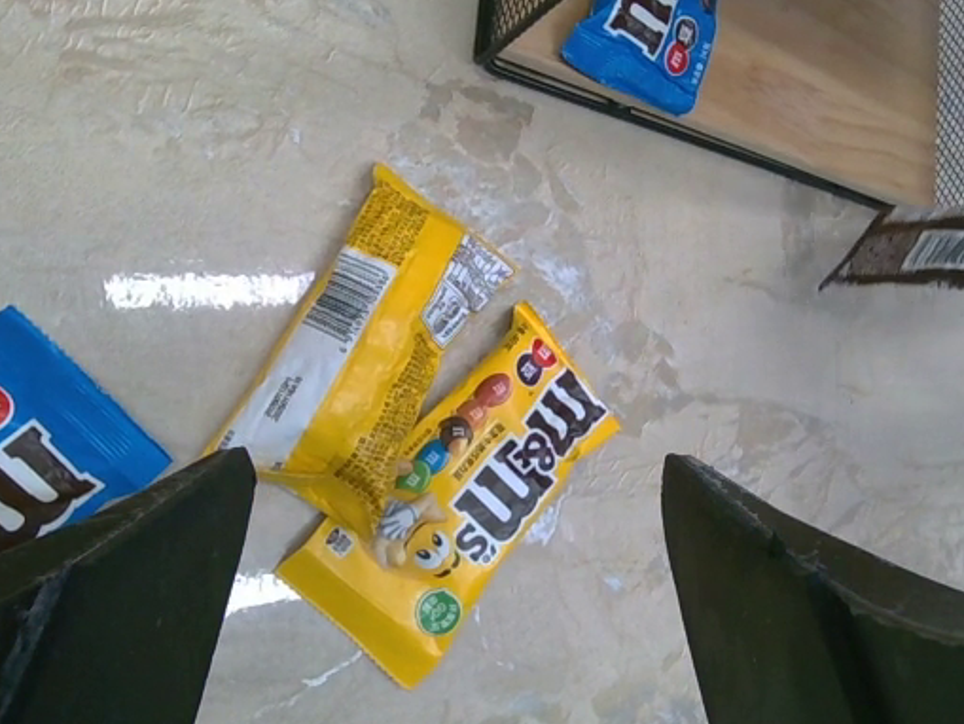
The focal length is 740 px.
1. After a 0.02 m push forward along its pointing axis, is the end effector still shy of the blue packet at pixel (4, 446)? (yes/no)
Yes.
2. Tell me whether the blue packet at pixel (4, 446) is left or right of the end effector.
Left.
